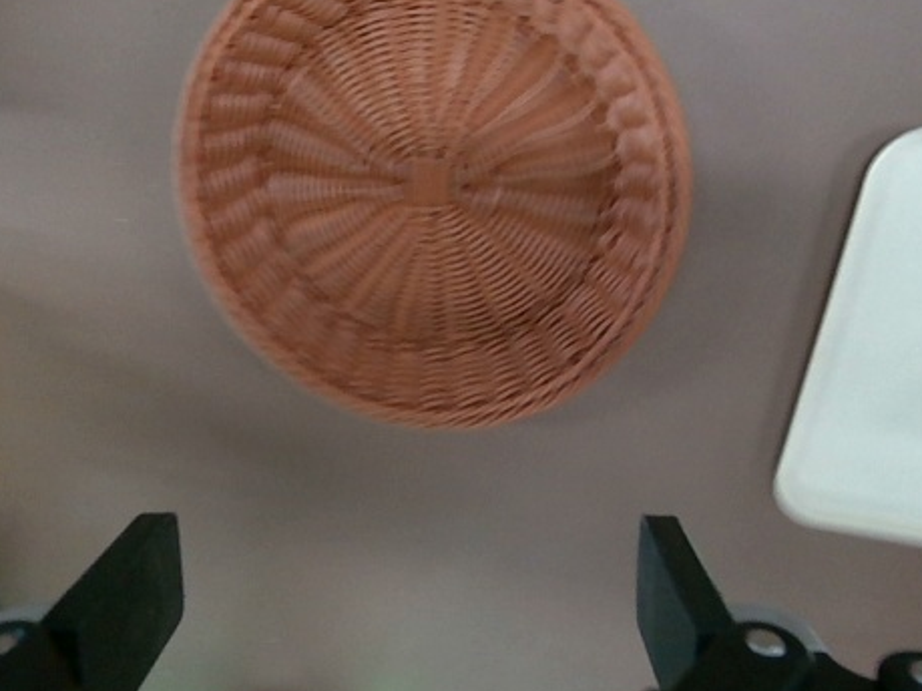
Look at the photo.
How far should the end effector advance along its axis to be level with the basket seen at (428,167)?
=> 12.8 inches.
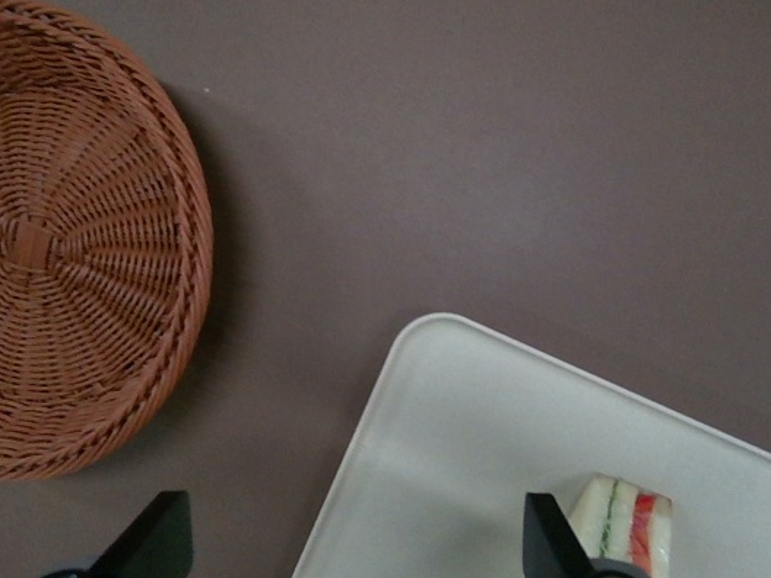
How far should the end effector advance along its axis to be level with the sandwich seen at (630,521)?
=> 5.5 inches.
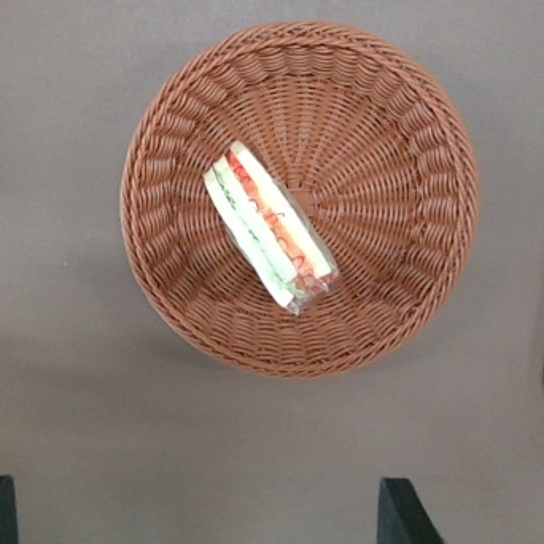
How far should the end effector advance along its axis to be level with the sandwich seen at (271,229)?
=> 12.6 inches.
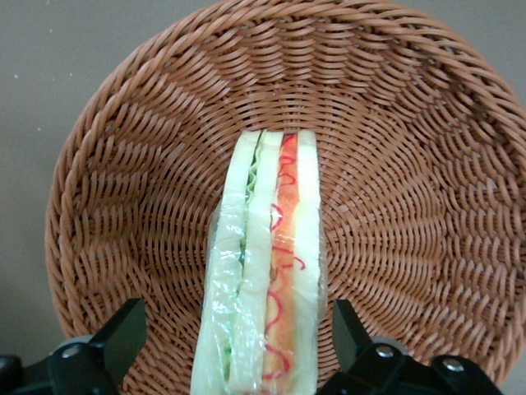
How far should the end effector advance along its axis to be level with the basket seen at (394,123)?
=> 2.6 inches.
